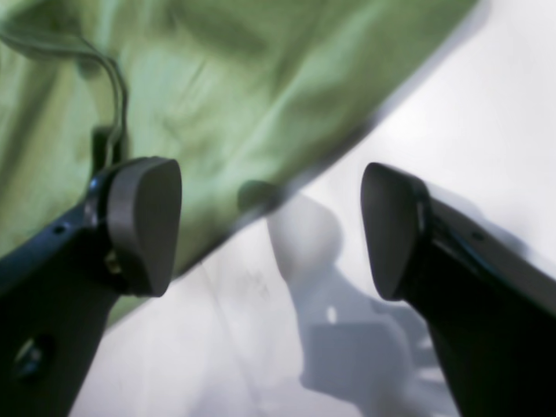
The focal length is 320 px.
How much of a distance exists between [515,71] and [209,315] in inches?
6.96

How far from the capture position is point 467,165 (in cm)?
11.4

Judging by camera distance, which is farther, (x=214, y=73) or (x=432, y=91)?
(x=214, y=73)

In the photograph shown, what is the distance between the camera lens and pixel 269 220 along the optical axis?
0.516 ft

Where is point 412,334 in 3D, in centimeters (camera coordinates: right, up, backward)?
(5.2, -4.9, -12.5)

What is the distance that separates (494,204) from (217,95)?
0.437 feet

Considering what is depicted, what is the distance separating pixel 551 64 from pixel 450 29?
0.033 meters

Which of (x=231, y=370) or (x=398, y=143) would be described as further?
(x=231, y=370)

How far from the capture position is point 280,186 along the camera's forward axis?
6.00 inches

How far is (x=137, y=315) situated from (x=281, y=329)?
12.2 centimetres

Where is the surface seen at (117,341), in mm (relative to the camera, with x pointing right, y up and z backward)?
(-123, -103, -239)

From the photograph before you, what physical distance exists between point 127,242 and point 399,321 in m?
0.106

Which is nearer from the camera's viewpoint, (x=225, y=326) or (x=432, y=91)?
(x=432, y=91)

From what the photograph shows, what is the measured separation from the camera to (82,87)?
22.8cm

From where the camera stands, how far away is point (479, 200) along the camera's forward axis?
0.113m

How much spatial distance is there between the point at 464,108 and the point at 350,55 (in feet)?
0.151

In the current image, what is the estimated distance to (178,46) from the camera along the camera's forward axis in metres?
0.179

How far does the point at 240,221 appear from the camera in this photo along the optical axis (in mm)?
167

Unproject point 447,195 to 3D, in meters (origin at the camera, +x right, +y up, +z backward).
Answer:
(0.061, 0.005, -0.117)

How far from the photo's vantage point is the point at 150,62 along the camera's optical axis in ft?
0.627

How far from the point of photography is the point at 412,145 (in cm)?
12.3
